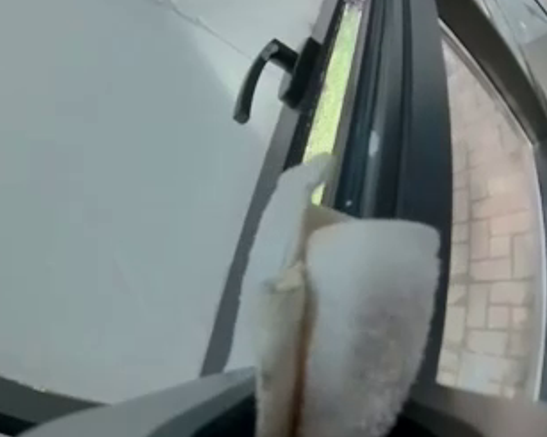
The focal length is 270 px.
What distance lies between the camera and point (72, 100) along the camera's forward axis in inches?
7.36

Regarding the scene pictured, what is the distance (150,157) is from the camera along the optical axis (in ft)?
0.71

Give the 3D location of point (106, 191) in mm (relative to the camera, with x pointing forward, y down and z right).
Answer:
(194, -22, -131)

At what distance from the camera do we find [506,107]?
59.1 cm

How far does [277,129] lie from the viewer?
27.4 cm

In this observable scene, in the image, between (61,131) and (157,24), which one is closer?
(61,131)

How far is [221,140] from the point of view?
0.25 m

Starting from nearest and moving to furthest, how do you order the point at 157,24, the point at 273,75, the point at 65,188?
the point at 65,188
the point at 157,24
the point at 273,75

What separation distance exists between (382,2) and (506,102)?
68.3cm

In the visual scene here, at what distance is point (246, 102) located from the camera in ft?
0.83

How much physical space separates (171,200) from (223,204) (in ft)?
0.15

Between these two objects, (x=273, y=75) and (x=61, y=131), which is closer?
(x=61, y=131)

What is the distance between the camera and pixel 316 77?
0.877 ft

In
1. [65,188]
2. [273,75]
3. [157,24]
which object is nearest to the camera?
[65,188]

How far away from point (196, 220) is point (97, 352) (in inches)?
5.19

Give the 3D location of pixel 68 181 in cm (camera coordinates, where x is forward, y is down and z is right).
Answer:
(18.0, -3.0, -15.6)

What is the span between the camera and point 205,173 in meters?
0.24

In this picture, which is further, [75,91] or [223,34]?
[223,34]

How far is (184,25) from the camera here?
251 millimetres

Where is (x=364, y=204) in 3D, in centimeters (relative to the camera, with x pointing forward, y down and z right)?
(14.0, -0.8, 4.9)

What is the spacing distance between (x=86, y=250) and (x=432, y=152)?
10.31 inches

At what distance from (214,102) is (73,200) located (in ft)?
0.51

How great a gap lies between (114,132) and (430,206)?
24.4 cm
